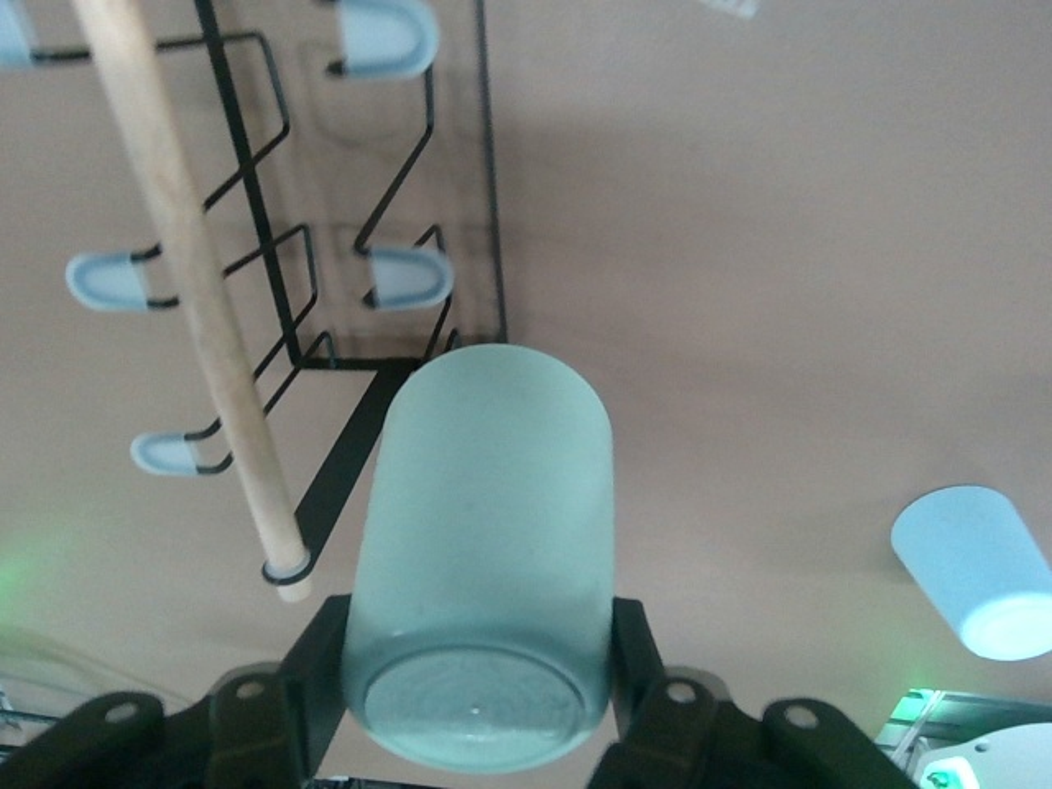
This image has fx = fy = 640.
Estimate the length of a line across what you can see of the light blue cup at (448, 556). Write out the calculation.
Real size ≈ 5.7 cm
Opposite edges: (360, 552), (611, 564)
Apparent size = √((611 − 360)² + (564 − 552)²) = 251 px
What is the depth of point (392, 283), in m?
0.200
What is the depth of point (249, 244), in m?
0.358
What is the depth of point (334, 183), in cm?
33.4
